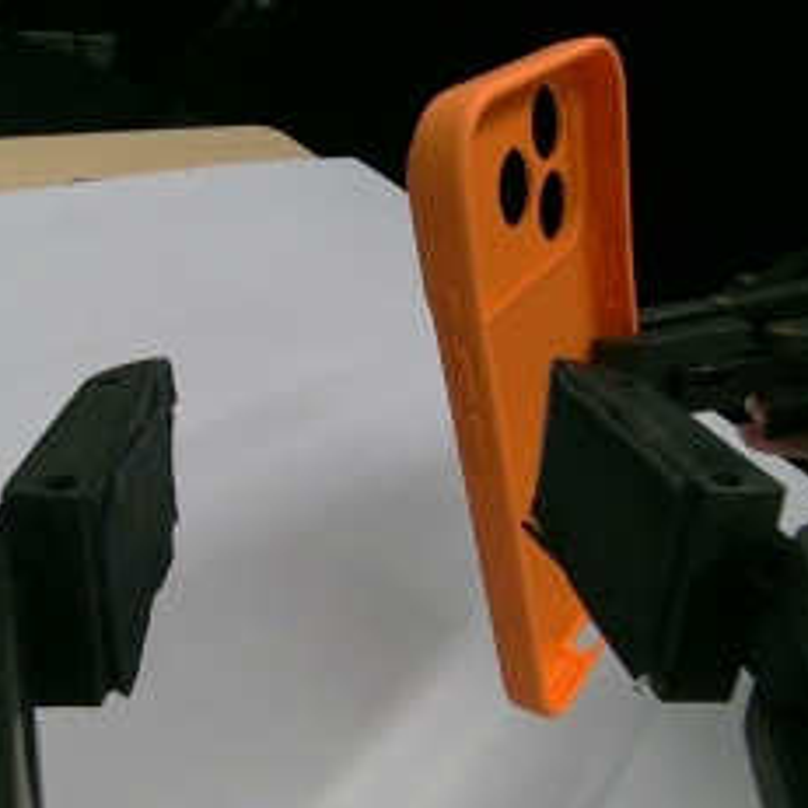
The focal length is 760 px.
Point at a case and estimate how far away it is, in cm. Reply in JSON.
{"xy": [522, 316], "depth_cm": 17.1}
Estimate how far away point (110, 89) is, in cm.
110.2
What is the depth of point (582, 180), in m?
0.181
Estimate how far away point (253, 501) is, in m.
0.325
